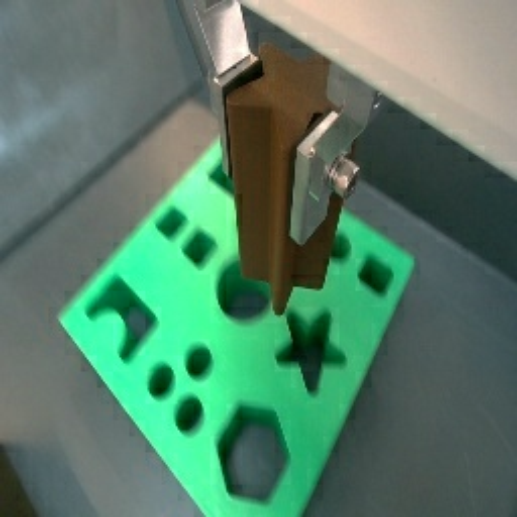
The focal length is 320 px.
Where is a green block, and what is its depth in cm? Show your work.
Pixel: (196, 352)
Edges: (101, 270), (351, 403)
Size in the image = √((351 - 101)² + (403 - 270)²) = 283 px
Real size ≈ 23.6 cm
Depth = focal length × real size / size in the image = 320 × 23.6 / 283 = 26.7 cm
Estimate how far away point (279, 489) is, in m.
0.213
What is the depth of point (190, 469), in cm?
22.0
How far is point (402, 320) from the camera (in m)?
0.313
